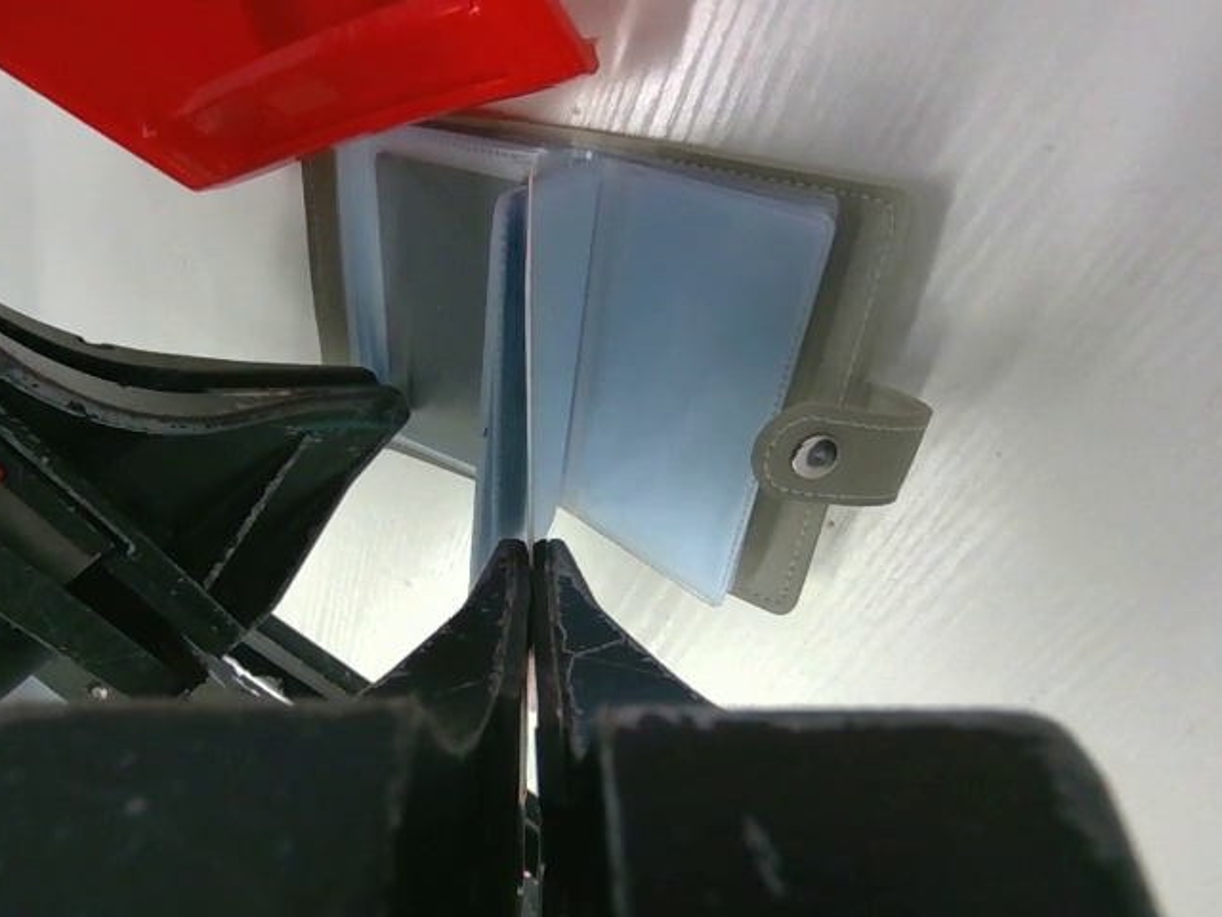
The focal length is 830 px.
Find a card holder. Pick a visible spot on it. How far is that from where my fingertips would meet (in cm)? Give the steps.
Where the fingertips would meet: at (531, 554), depth ≈ 15.0 cm
Card holder: at (608, 295), depth ≈ 20.4 cm
Forward = object depth - fingertip depth = 20.4 - 15.0 = 5.4 cm
Right of the fingertips ≈ 1.8 cm
Down from the fingertips ≈ -5.8 cm
Straight-line distance = √(forward² + right² + down²) = √(5.4² + 1.8² + (-5.8)²) = 8.1 cm
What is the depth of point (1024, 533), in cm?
19.1
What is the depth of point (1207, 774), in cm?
19.4
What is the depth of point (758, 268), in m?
0.18
